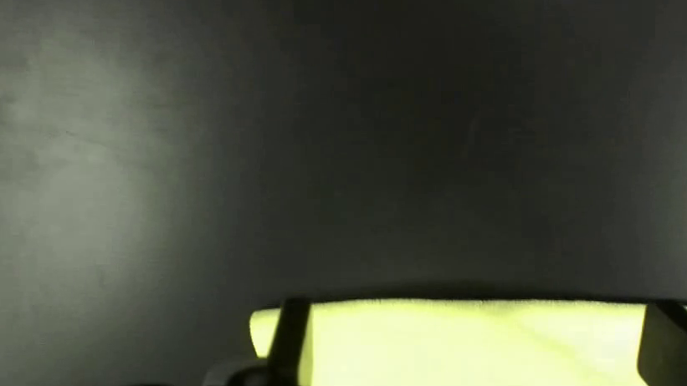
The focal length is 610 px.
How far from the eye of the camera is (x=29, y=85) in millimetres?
421

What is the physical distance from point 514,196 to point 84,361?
337mm

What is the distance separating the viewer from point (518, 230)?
0.38 metres

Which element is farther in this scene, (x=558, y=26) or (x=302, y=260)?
(x=302, y=260)

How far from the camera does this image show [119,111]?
1.363ft

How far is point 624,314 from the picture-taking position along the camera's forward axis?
1.236ft

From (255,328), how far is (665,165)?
0.28m

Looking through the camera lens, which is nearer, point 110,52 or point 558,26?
point 558,26

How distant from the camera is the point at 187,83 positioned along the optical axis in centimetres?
40.3

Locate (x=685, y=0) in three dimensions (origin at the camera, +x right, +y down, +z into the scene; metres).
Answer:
(0.187, -0.105, 0.338)

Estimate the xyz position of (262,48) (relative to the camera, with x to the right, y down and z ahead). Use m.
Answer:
(-0.050, -0.089, 0.388)

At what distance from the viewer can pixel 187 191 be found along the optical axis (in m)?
0.42

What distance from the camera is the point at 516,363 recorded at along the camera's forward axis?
15.62 inches

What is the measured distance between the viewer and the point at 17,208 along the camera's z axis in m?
0.44

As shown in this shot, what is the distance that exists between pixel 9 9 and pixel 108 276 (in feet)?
0.61

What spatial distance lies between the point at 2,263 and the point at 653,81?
0.45 metres

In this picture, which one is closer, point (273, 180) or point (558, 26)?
point (558, 26)

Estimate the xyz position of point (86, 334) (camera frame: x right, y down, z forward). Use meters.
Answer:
(-0.191, 0.106, 0.457)

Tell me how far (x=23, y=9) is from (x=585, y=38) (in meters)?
0.35

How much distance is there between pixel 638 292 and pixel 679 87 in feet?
0.41

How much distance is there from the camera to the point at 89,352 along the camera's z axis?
460mm
